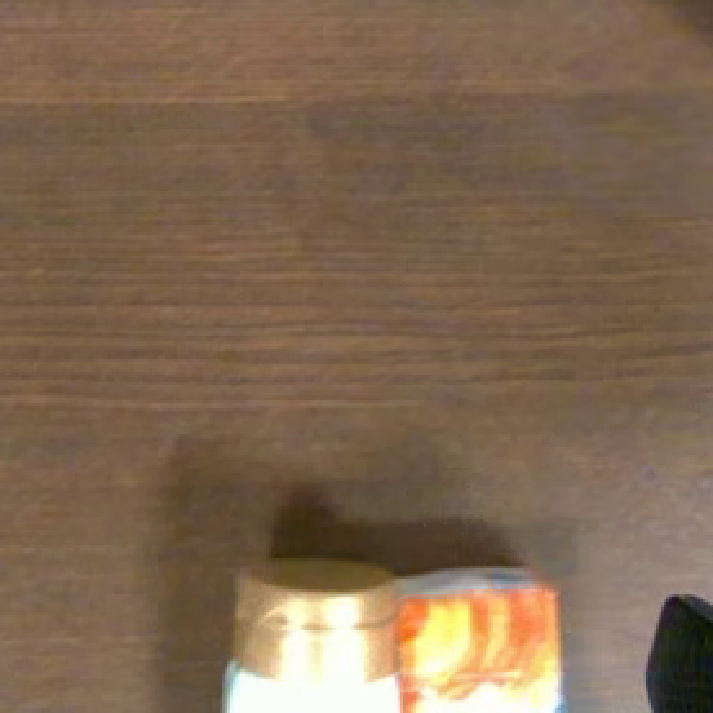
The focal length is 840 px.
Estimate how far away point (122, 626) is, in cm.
27.4
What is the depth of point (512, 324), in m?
0.28
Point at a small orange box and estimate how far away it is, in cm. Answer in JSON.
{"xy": [479, 631], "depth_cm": 24.9}
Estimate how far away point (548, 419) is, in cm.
28.2
